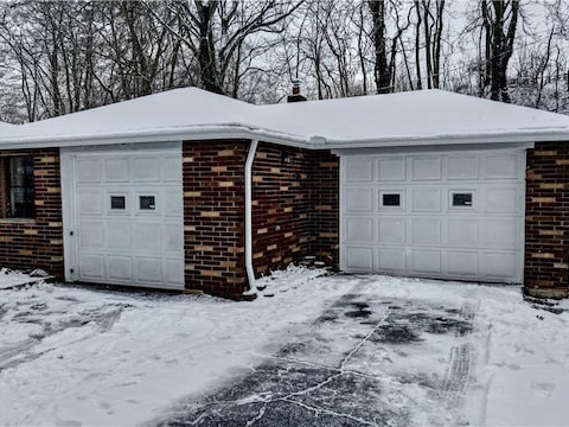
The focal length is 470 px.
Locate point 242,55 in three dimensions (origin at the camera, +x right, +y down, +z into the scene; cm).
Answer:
(-177, -671, 2011)

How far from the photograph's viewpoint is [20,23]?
20082 millimetres

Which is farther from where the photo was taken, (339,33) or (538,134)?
(339,33)

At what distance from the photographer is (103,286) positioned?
7934 millimetres

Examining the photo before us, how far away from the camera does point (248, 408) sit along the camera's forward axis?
3588 millimetres

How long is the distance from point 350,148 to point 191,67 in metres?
12.4

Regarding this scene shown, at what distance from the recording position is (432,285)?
7.51 metres

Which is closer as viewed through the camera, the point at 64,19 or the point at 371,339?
the point at 371,339

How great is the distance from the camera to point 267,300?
264 inches

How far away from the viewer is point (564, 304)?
6.52m

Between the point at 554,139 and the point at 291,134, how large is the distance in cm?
391

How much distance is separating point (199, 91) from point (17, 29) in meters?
16.3

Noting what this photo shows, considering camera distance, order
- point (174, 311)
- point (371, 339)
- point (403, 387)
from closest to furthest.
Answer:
point (403, 387) → point (371, 339) → point (174, 311)

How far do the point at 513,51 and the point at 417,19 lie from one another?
421 centimetres

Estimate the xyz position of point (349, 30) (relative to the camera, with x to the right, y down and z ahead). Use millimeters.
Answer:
(2627, -7424, 19005)

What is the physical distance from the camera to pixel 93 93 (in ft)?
70.1

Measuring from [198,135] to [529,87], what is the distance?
57.8 ft

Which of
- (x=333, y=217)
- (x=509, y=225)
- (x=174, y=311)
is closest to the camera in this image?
(x=174, y=311)

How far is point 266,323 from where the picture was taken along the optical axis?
5.73 meters

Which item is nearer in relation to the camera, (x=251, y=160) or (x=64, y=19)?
(x=251, y=160)

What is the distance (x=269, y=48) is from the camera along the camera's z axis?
18.8 metres

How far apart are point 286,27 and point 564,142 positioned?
44.4ft

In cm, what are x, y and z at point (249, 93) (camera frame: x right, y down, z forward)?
(-162, -563, 2215)
